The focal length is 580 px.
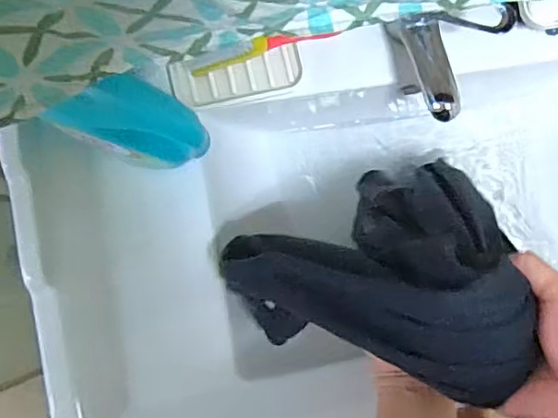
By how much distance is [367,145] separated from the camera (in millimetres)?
738

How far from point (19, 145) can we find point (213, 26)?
1.112 ft

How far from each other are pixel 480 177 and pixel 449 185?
0.686 feet

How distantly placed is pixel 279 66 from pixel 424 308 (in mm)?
331

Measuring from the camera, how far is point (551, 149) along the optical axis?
67.8 cm

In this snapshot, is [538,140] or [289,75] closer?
[289,75]

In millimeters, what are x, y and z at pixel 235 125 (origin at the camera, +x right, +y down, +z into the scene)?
(-47, -96, 696)

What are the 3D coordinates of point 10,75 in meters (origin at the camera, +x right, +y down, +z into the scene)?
(-0.129, -0.066, 0.316)

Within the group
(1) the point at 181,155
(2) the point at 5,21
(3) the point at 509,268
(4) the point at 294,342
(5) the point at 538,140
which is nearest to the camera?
(2) the point at 5,21

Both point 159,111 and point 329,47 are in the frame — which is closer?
point 159,111

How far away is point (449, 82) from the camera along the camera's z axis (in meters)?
0.536

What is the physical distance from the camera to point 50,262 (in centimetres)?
60.0

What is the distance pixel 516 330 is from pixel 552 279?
1.75 inches

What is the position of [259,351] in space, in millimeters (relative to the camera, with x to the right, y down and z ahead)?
(-18, 146, 612)

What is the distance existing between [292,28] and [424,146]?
1.438 feet

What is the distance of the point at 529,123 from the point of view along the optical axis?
0.692 metres

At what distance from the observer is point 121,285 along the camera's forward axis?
625 millimetres

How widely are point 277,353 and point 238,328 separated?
0.048 m

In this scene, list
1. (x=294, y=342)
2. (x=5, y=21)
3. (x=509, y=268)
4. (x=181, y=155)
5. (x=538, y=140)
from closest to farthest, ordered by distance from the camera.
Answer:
(x=5, y=21) < (x=509, y=268) < (x=181, y=155) < (x=294, y=342) < (x=538, y=140)

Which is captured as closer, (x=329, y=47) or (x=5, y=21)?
(x=5, y=21)

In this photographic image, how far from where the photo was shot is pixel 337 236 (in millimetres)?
669

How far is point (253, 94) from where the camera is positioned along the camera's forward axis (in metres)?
0.615

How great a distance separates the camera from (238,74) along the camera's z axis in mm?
623
